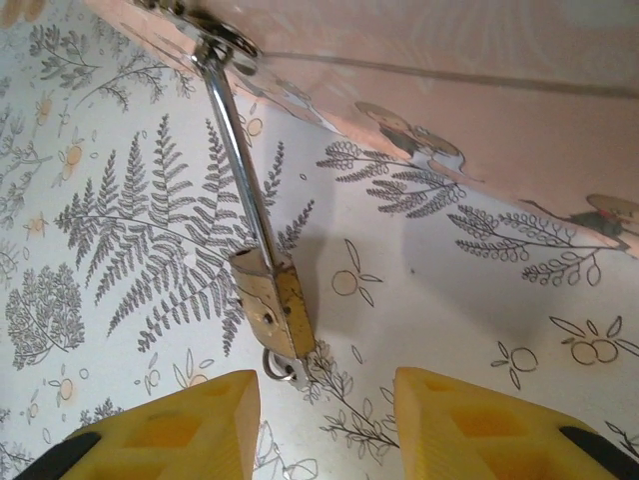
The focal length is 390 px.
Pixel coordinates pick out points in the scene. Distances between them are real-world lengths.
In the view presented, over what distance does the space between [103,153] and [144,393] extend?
0.403 ft

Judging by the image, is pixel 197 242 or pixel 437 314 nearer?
pixel 437 314

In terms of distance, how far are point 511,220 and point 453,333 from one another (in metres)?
0.033

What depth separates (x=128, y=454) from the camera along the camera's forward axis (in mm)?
58

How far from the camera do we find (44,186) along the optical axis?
22.2 centimetres

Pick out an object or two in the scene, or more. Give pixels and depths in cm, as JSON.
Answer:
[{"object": "key", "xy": [285, 369], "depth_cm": 12.3}, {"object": "padlock", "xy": [275, 305], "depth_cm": 10.2}]

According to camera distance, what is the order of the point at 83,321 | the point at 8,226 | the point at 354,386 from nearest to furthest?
the point at 354,386
the point at 83,321
the point at 8,226

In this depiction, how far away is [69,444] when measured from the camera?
0.201 ft

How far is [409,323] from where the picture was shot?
10.9 cm

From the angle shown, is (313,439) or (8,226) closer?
(313,439)

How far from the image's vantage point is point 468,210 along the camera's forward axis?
108 mm

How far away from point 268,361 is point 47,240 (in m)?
0.158

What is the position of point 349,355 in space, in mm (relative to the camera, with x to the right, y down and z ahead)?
(8, 34, 115)

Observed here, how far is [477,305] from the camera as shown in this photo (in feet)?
0.333

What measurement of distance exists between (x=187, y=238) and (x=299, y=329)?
75mm

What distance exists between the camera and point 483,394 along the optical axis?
75 mm

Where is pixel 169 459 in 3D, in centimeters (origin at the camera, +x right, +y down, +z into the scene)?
(-2.3, 3.3, 5.8)

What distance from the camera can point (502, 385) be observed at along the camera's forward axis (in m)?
0.095
